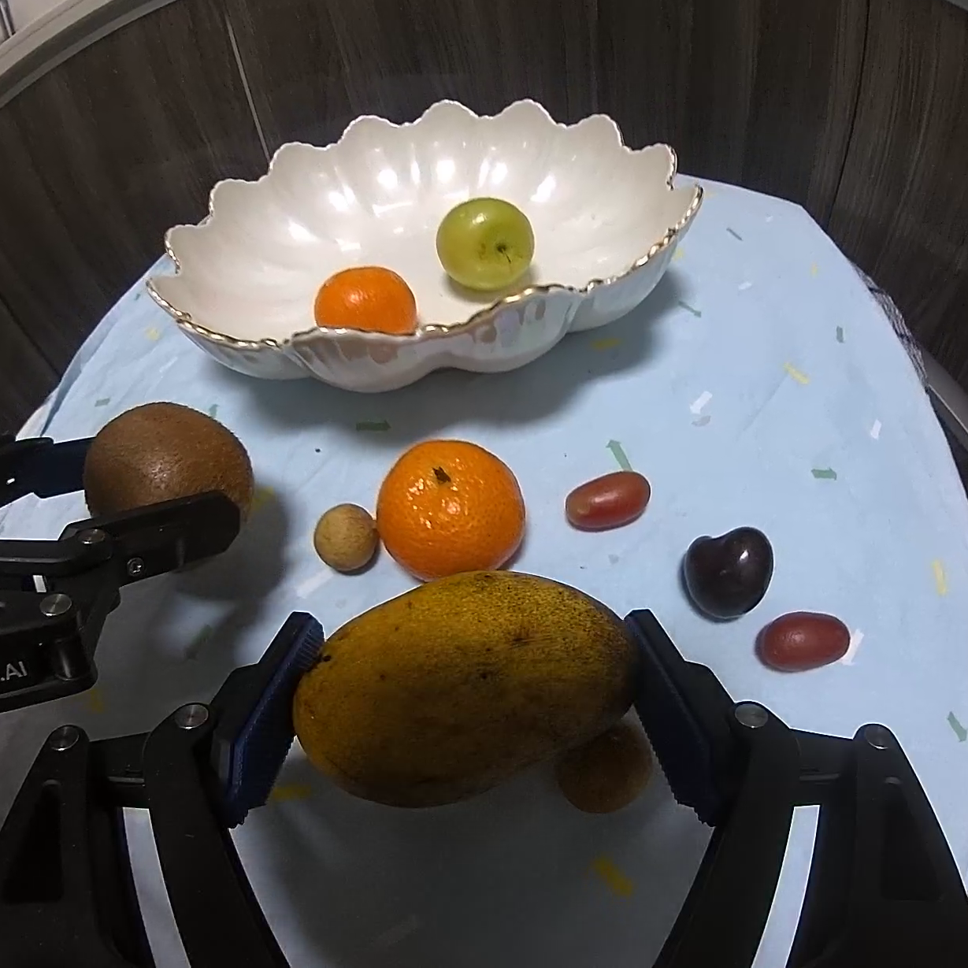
Is the longan-like ball too wide relative to a 0.9 centimeters gripper opening? Yes or no?

yes

Looking at the small brown fruit seen at (601, 772), would the longan-like ball have to come closer to the camera or go farther from it to end up there?

closer

To reach the dark cherry, does the mango need to go left or right, judging by the image?

right

Does moving the dark cherry to where the mango is mean moving it farther from the camera or closer to the camera?

closer

Horizontal position check: is the dark cherry right or left of the longan-like ball in the image?

right

With the small brown fruit seen at (601, 772) as the reference, is the longan-like ball down or up on screen?

up

Is the small brown fruit seen at (601, 772) sitting left or right of the longan-like ball in the photo?

right

